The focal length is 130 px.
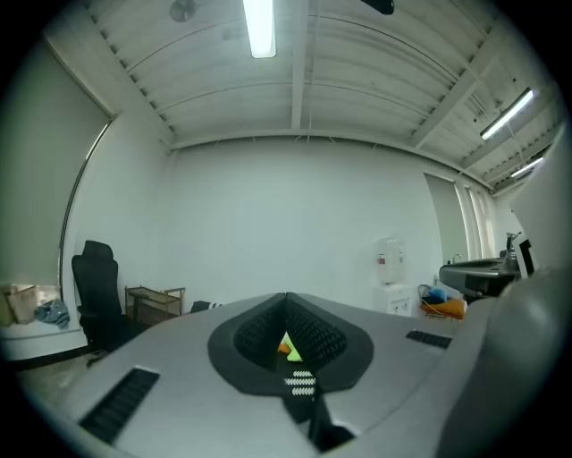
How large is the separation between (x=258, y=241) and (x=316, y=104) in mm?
1765

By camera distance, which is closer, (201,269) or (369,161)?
(201,269)

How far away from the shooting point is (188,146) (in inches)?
65.87

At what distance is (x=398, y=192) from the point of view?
150.0 cm

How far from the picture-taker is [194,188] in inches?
60.43

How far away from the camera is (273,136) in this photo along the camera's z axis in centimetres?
170.9

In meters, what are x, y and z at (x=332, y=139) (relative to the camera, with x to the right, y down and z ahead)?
(0.700, -1.250, 1.686)

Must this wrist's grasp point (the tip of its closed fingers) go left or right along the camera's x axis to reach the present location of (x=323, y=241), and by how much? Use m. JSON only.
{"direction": "right", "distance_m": 0.409}

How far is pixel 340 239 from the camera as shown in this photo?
137.9 centimetres

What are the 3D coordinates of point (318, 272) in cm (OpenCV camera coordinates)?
(34.9, 46.4, 130.6)

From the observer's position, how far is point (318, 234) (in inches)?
54.91

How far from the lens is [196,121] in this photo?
1.400 meters

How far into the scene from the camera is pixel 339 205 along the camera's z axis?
1.466m

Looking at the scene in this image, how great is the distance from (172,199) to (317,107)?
2197mm

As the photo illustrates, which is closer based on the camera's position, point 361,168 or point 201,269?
point 201,269

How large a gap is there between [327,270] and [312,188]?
922 mm

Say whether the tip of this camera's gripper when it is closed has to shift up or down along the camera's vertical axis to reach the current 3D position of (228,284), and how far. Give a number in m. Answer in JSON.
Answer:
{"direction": "down", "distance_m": 0.540}

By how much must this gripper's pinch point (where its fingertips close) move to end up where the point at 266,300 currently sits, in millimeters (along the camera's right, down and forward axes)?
(-21, 3, -15)

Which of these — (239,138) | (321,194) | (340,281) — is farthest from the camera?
(239,138)

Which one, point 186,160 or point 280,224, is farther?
point 186,160

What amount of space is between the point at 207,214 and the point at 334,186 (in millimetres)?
1522

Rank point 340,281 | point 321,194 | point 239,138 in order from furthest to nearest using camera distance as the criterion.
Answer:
point 239,138 → point 321,194 → point 340,281

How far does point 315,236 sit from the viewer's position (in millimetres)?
1391

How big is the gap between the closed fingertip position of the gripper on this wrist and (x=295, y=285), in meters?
1.289

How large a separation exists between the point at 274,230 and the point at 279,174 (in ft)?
2.215

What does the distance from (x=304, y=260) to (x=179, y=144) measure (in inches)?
93.21

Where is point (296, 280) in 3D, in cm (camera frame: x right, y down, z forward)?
(12.3, 53.7, 129.0)
